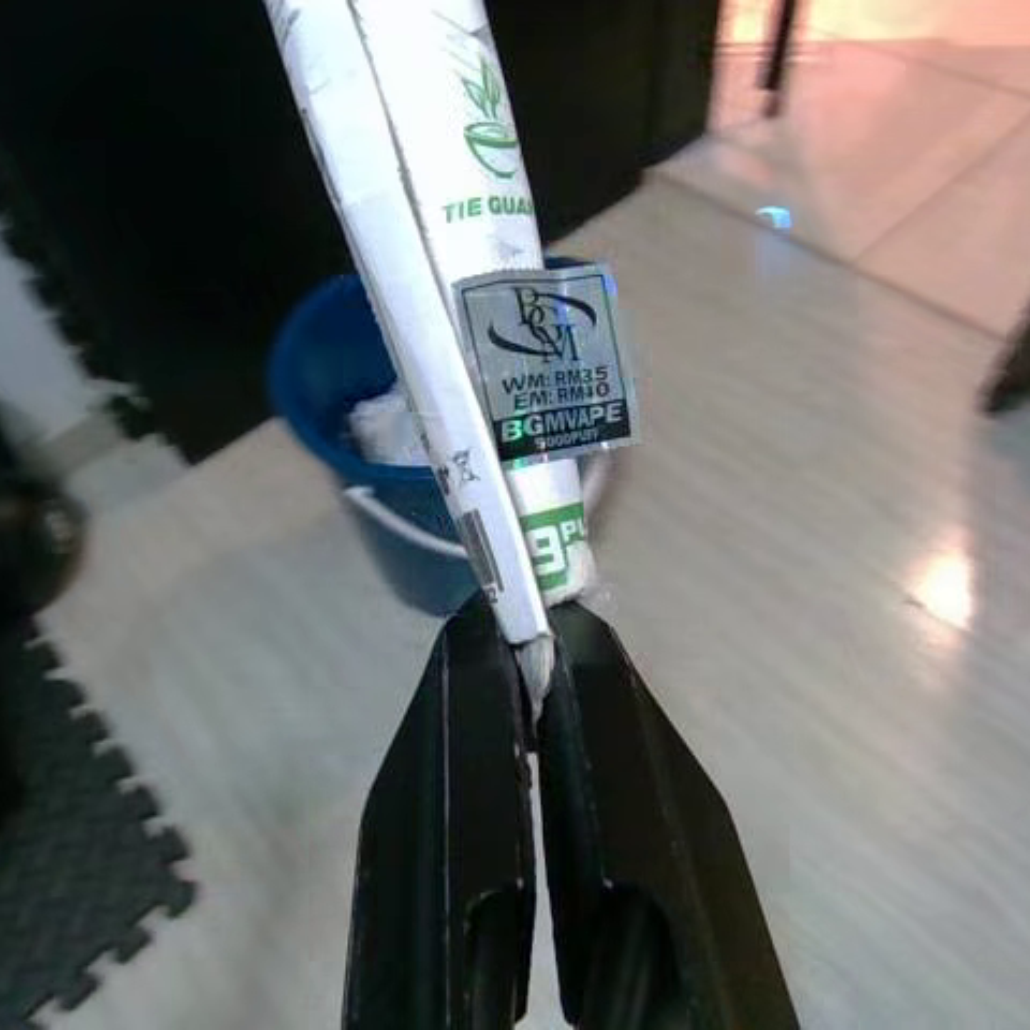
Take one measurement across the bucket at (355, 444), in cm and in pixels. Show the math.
Real size ≈ 31.2 cm
Edges: (301, 302), (418, 608)
Size in pixels = sqrt((418 - 301)^2 + (608 - 302)^2) = 328 px
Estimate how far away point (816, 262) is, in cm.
109.3
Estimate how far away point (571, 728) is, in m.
0.079
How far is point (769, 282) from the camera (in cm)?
108.3
